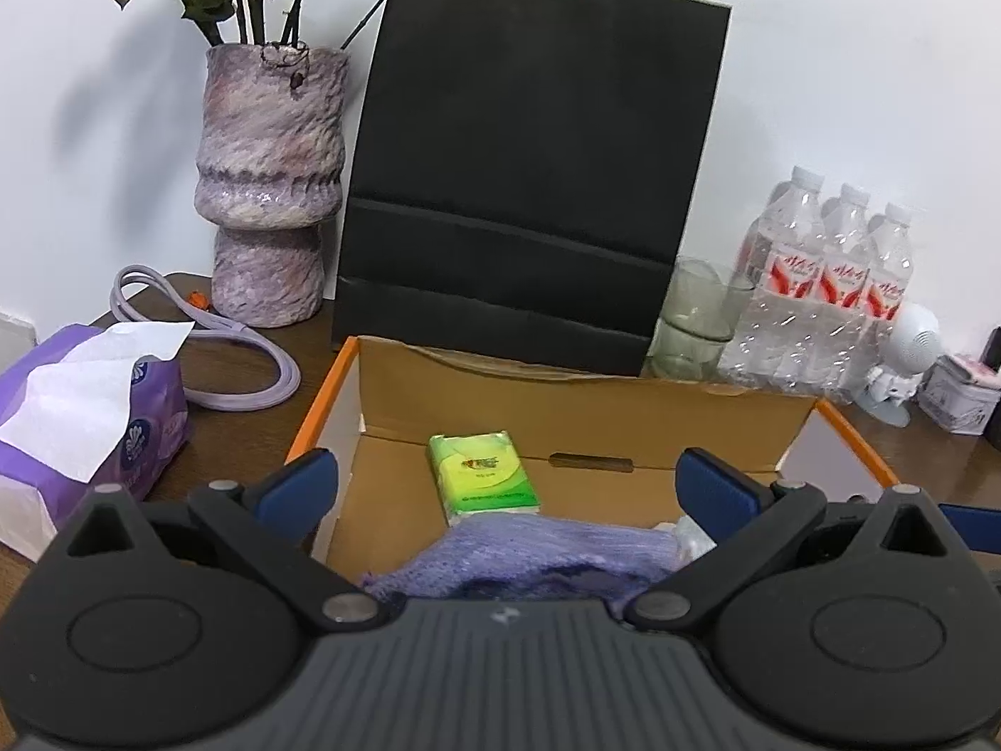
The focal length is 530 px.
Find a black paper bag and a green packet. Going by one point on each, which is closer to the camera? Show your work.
Black paper bag: at (532, 127), depth ≈ 36.3 cm
Green packet: at (481, 474), depth ≈ 28.8 cm
Compare the depths: 28.8 < 36.3
Closer: green packet
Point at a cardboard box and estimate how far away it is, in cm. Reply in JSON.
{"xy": [386, 394], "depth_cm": 31.8}
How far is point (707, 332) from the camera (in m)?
0.472
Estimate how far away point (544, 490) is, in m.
0.316
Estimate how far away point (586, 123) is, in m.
0.358
